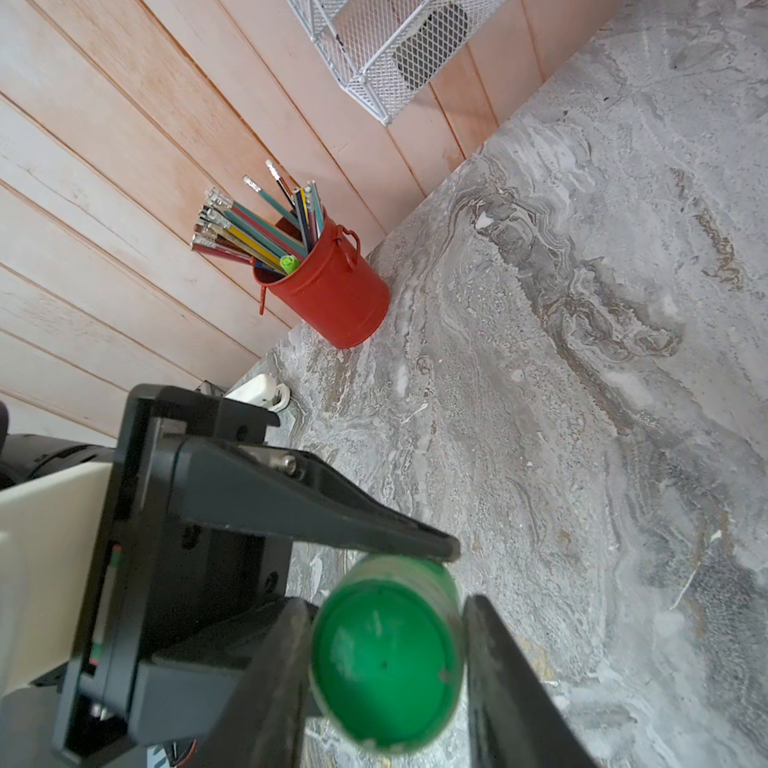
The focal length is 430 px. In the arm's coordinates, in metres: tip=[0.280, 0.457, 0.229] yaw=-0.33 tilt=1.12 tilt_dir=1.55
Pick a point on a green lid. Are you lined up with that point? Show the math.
Green lid: at (384, 660)
Spot straight below the gripper: (394, 623)
Offset right in the picture ≈ 0.000 m
Offset up in the picture ≈ -0.006 m
Picture right, in the arm's axes = (cos(yaw), sin(yaw)) = (cos(-0.33), sin(-0.33)) = (0.946, -0.324)
Picture up, in the arm's axes = (-sin(yaw), cos(yaw)) = (0.324, 0.946)
Move = offset right × picture right + offset up × picture up = 0.000 × (0.946, -0.324) + (-0.006) × (0.324, 0.946) = (-0.002, -0.006) m
Goal = tip + move = (0.280, 0.457) + (-0.002, -0.006) = (0.278, 0.451) m
Length of the move = √((-0.002)² + (-0.006)²) = 0.006 m
Lined up (within 0.02 m)? 0.006 < 0.02, so yes
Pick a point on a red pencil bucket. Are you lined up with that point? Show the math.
Red pencil bucket: at (333, 292)
Spot straight below the gripper: (394, 623)
Offset right in the picture ≈ -0.162 m
Offset up in the picture ≈ 0.288 m
Picture right, in the arm's axes = (cos(yaw), sin(yaw)) = (cos(-0.33), sin(-0.33)) = (0.946, -0.324)
Picture up, in the arm's axes = (-sin(yaw), cos(yaw)) = (0.324, 0.946)
Move = offset right × picture right + offset up × picture up = -0.162 × (0.946, -0.324) + 0.288 × (0.324, 0.946) = (-0.060, 0.325) m
Goal = tip + move = (0.280, 0.457) + (-0.060, 0.325) = (0.220, 0.782) m
Length of the move = √((-0.060)² + 0.325²) = 0.330 m
Lined up (within 0.02 m)? 0.330 ≥ 0.02, so no
